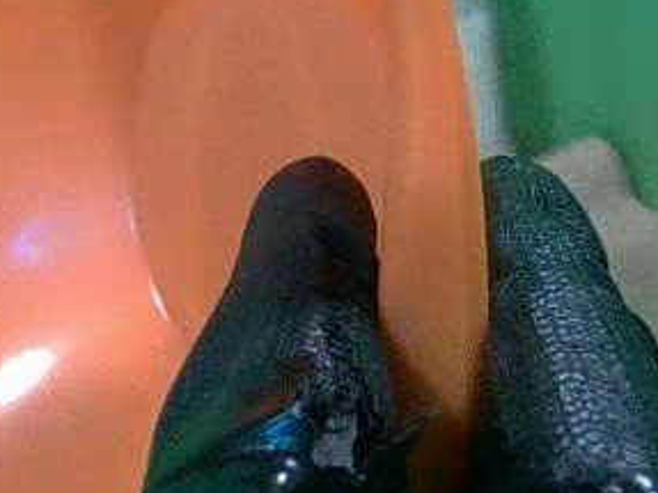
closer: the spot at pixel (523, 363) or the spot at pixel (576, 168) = spot at pixel (523, 363)
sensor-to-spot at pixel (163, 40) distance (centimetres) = 16.3
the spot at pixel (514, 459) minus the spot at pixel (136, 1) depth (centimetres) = -10.2
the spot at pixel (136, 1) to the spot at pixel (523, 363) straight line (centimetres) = 12.2
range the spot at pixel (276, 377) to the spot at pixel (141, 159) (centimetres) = 12.7
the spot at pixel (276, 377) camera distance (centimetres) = 6.3
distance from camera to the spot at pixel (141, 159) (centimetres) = 18.3
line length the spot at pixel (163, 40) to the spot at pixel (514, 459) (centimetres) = 12.0
